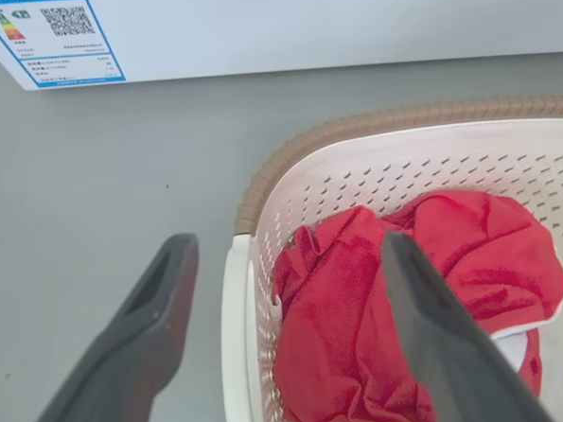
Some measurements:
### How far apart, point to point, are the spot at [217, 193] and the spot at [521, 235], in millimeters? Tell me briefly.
Close to 223 millimeters.

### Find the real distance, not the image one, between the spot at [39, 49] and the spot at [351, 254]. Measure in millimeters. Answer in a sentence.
It's about 251 millimeters.

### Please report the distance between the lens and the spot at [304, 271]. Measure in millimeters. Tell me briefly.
Roughly 295 millimeters from the viewpoint.

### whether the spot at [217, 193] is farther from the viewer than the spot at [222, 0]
yes

